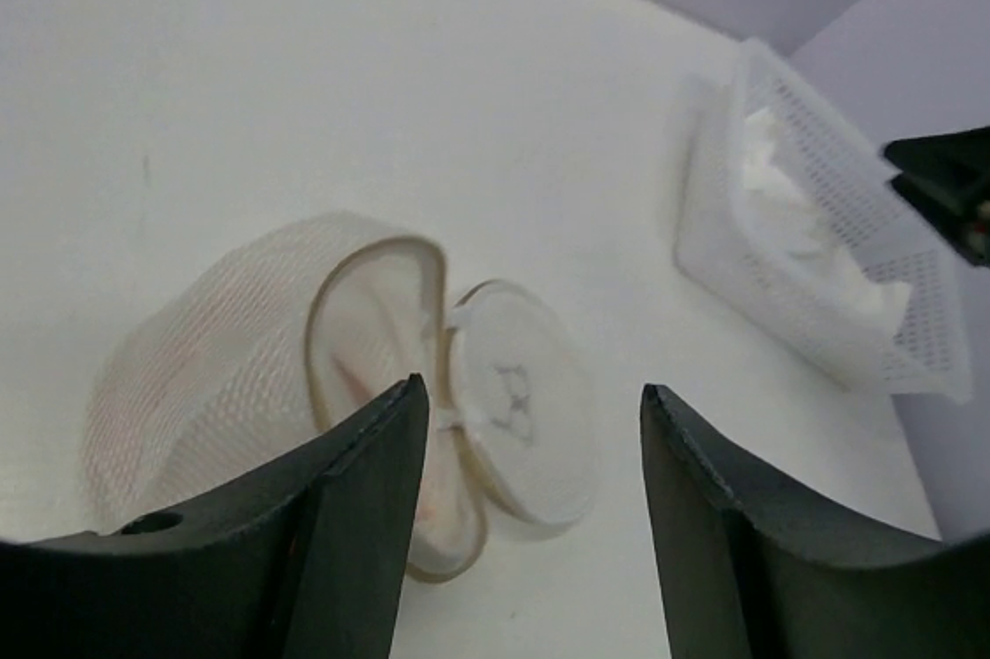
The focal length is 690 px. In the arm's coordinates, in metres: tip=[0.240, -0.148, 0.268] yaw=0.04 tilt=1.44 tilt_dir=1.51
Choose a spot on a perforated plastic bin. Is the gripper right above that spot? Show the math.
Perforated plastic bin: at (725, 252)
Where the gripper would land: (226, 560)
Gap right in the picture ≈ 0.308 m
Gap up in the picture ≈ 0.270 m
Picture right, in the arm's axes = (cos(yaw), sin(yaw)) = (cos(0.04), sin(0.04)) = (0.999, 0.040)
Picture up, in the arm's axes = (-sin(yaw), cos(yaw)) = (-0.040, 0.999)
Move = gap right × picture right + gap up × picture up = 0.308 × (0.999, 0.040) + 0.270 × (-0.040, 0.999) = (0.297, 0.282) m
Goal = tip + move = (0.240, -0.148) + (0.297, 0.282) = (0.537, 0.134) m
Length of the move = √(0.297² + 0.282²) = 0.410 m
Lined up (within 0.02 m)? 0.410 ≥ 0.02, so no
